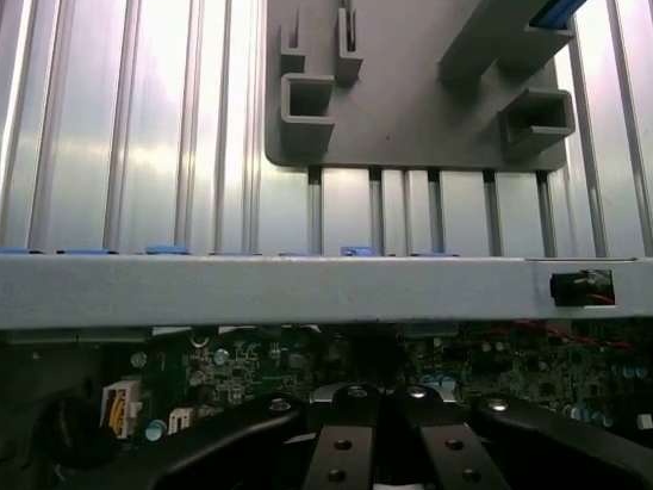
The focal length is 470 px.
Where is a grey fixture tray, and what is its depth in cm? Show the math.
Position in the image: (369, 104)
Opposite edges: (267, 41), (560, 48)
Span in the image = √((560 − 267)² + (48 − 41)²) = 293 px
Actual span ≈ 19.9 cm
Depth = focal length × actual span / span in the image = 470 × 19.9 / 293 = 31.9 cm
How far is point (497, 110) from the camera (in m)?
0.329
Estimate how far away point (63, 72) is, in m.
0.290
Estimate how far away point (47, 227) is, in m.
0.268
